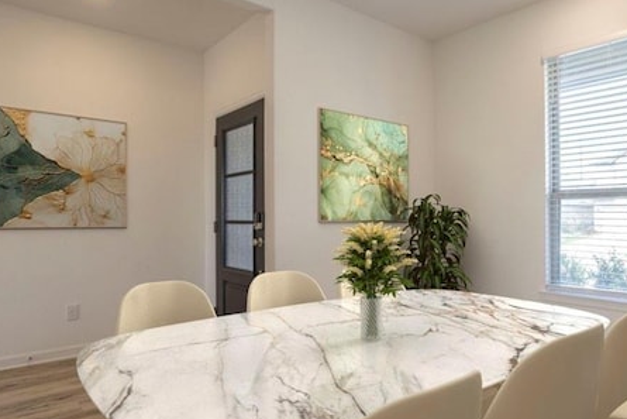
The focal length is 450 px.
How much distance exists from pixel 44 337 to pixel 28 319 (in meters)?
0.18

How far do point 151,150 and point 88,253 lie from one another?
103cm

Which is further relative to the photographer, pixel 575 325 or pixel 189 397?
pixel 575 325

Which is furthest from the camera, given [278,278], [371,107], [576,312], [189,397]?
[371,107]

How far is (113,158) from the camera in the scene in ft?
13.1

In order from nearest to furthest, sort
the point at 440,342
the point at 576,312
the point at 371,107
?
1. the point at 440,342
2. the point at 576,312
3. the point at 371,107

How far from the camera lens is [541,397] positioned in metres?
0.96

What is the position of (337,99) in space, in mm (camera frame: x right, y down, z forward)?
(193, -837, 3464)

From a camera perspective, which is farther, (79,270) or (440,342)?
(79,270)

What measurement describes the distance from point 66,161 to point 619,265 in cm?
417

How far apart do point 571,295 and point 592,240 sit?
42cm

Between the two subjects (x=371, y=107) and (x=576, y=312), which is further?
(x=371, y=107)

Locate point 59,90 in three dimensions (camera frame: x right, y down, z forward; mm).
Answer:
(-2002, -937, 3807)

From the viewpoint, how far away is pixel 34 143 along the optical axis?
3.68 meters

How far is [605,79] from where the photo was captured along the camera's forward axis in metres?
2.92

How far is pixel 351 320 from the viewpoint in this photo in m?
1.75

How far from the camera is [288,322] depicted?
1718mm

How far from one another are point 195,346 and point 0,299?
2.89 metres

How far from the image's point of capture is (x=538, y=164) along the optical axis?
127 inches

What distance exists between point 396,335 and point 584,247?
7.22 ft

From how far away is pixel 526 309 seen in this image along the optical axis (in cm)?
188

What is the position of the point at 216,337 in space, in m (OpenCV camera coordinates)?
(-0.32, 0.43, 1.51)

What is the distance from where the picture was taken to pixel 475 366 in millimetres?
1209
